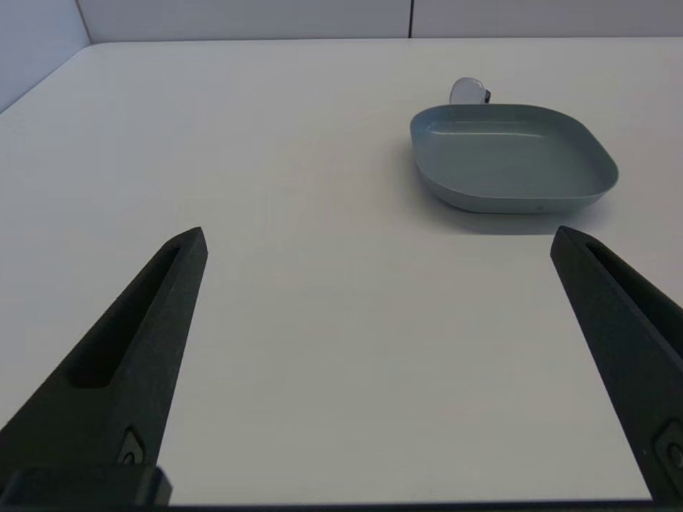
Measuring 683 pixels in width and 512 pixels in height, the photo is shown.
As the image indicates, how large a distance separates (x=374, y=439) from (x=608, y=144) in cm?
32.0

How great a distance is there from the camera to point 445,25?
1.889 ft

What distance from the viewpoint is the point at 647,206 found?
303 mm

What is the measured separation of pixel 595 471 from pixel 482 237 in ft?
0.481

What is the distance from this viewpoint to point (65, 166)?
1.193ft

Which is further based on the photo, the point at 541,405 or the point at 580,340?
the point at 580,340

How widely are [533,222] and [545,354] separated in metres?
0.107

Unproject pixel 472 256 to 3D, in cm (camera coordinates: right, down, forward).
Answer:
(7.8, 0.0, 27.1)

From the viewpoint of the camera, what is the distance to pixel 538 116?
1.197ft

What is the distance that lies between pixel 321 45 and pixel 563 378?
510mm

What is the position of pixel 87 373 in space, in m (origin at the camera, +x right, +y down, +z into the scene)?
(-0.042, 0.020, 0.077)

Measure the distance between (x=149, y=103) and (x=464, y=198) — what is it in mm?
336

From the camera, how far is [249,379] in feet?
0.697

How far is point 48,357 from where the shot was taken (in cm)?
22.5

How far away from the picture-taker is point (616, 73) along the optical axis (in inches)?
19.19

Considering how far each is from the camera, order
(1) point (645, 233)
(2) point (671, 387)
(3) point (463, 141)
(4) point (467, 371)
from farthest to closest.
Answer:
(3) point (463, 141) → (1) point (645, 233) → (4) point (467, 371) → (2) point (671, 387)

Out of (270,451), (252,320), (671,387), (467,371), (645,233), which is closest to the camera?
(671,387)

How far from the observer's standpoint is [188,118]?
1.395ft

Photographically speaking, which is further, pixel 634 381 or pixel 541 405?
pixel 541 405

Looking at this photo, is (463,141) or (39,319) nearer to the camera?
(39,319)

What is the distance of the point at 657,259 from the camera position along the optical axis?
0.868ft

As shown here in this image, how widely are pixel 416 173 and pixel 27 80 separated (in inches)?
16.63

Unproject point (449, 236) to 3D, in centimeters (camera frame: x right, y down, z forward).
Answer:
(6.8, -1.2, 28.6)
